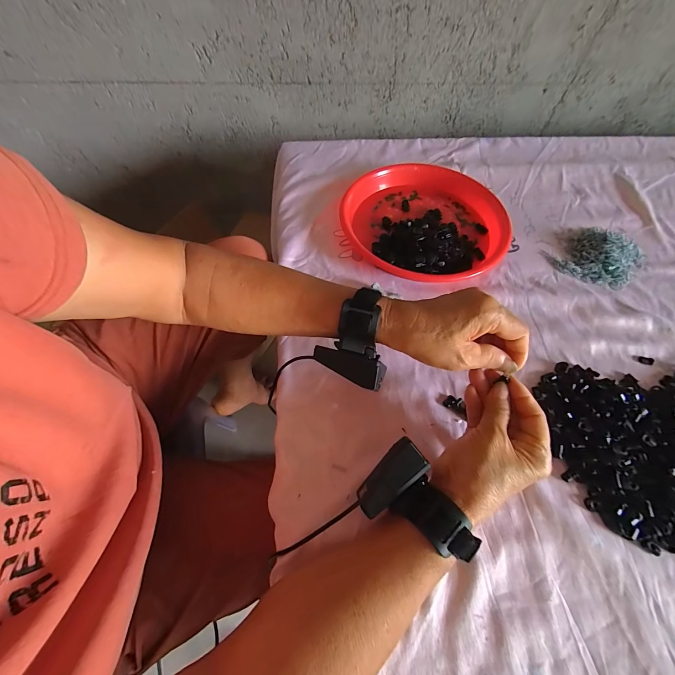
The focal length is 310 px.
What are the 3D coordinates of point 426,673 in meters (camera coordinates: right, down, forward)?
(0.072, 0.271, 0.253)

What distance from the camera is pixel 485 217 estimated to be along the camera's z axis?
0.488 meters

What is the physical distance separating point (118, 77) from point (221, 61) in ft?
0.700

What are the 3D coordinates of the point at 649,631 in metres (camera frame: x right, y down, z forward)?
(0.264, 0.249, 0.265)

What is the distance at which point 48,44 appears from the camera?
1.948 ft

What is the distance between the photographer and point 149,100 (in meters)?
0.686

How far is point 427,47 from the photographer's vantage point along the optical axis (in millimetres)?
658

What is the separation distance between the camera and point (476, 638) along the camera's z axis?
263 mm

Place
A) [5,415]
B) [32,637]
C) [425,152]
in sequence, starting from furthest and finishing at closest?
1. [425,152]
2. [5,415]
3. [32,637]

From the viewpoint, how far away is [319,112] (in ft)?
2.438

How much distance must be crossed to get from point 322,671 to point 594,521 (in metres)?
0.282

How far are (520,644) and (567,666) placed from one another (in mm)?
36

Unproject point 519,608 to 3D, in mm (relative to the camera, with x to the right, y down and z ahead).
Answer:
(160, 238, 274)

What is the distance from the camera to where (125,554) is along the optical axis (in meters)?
0.231

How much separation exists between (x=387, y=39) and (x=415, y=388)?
720 millimetres

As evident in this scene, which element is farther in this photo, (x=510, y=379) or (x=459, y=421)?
(x=459, y=421)

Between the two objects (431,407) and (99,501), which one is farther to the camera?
(431,407)

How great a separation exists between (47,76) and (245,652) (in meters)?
0.997

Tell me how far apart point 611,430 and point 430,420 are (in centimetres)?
18.9

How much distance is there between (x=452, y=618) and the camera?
269 millimetres

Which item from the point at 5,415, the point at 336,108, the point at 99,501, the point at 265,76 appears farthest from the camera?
the point at 336,108

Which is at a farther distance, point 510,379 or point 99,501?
point 510,379

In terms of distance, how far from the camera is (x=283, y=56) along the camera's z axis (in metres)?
0.646
